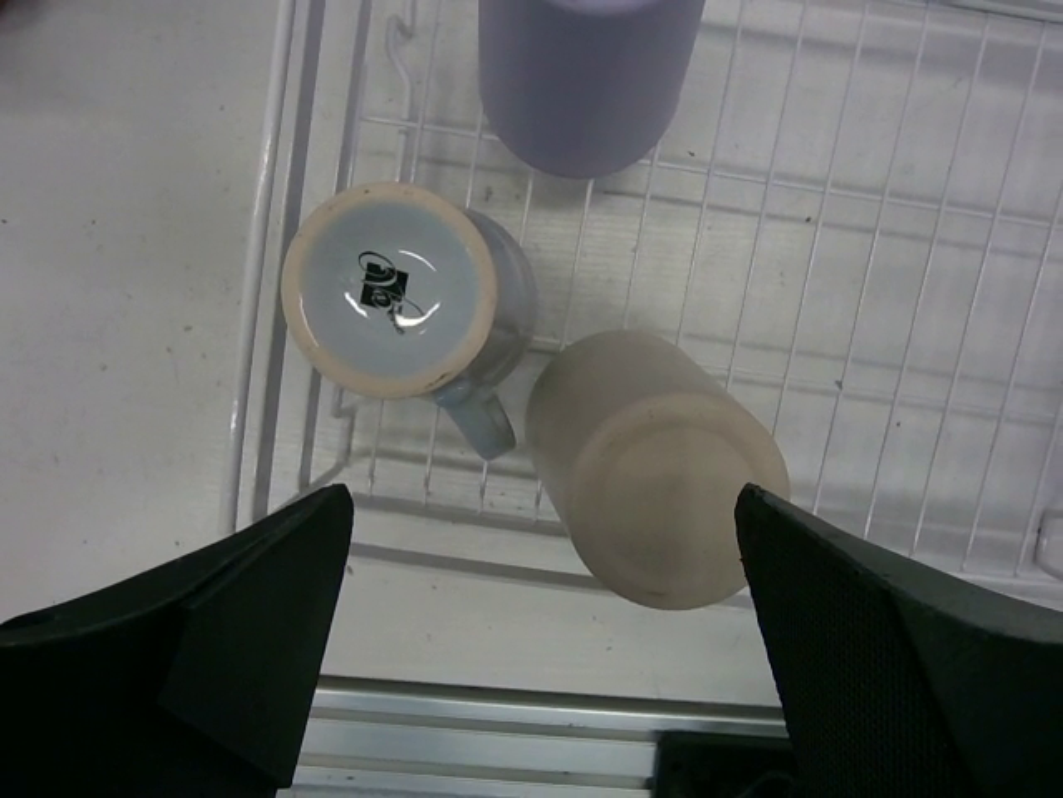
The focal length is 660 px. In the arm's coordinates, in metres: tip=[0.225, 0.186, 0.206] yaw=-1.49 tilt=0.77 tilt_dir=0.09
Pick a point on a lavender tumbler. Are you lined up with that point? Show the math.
Lavender tumbler: pixel (582, 75)
Spot straight below the gripper: (542, 451)
Error right in the picture ≈ 0.012 m
Error up in the picture ≈ 0.111 m
Picture right, in the arm's axes = (cos(yaw), sin(yaw)) = (cos(-1.49), sin(-1.49)) = (0.081, -0.997)
Picture up, in the arm's axes = (-sin(yaw), cos(yaw)) = (0.997, 0.081)
Move = error right × picture right + error up × picture up = 0.012 × (0.081, -0.997) + 0.111 × (0.997, 0.081) = (0.112, -0.003) m
New position = tip + move = (0.225, 0.186) + (0.112, -0.003) = (0.337, 0.183) m
Distance to move = √(0.112² + (-0.003)²) = 0.112 m
Lined up (within 0.02 m)? 0.112 ≥ 0.02, so no
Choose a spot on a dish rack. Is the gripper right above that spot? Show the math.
Dish rack: pixel (836, 228)
Spot straight below the gripper: (542, 451)
Error right in the picture ≈ 0.150 m
Error up in the picture ≈ 0.091 m
Picture right, in the arm's axes = (cos(yaw), sin(yaw)) = (cos(-1.49), sin(-1.49)) = (0.081, -0.997)
Picture up, in the arm's axes = (-sin(yaw), cos(yaw)) = (0.997, 0.081)
Move = error right × picture right + error up × picture up = 0.150 × (0.081, -0.997) + 0.091 × (0.997, 0.081) = (0.103, -0.142) m
New position = tip + move = (0.225, 0.186) + (0.103, -0.142) = (0.328, 0.044) m
Distance to move = √(0.103² + (-0.142)²) = 0.175 m
Lined up (within 0.02 m)? 0.175 ≥ 0.02, so no
